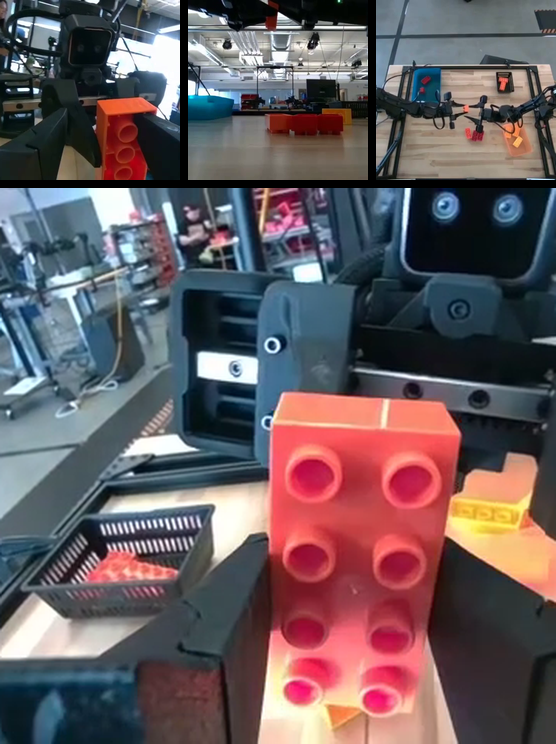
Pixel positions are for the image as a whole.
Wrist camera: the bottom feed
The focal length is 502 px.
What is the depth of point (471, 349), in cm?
15.1
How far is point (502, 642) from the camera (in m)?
0.068
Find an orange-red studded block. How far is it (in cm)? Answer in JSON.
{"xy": [360, 528], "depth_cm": 8.7}
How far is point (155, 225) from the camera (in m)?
4.815
